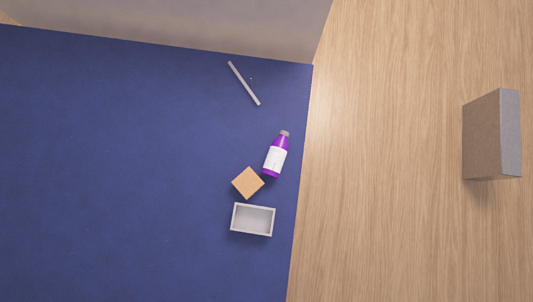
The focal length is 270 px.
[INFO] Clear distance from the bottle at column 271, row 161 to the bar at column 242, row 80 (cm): 11 cm
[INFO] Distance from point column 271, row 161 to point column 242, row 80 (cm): 29 cm
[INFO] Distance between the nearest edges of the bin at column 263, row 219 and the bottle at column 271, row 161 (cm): 9 cm
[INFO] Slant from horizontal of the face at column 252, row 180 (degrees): 0°
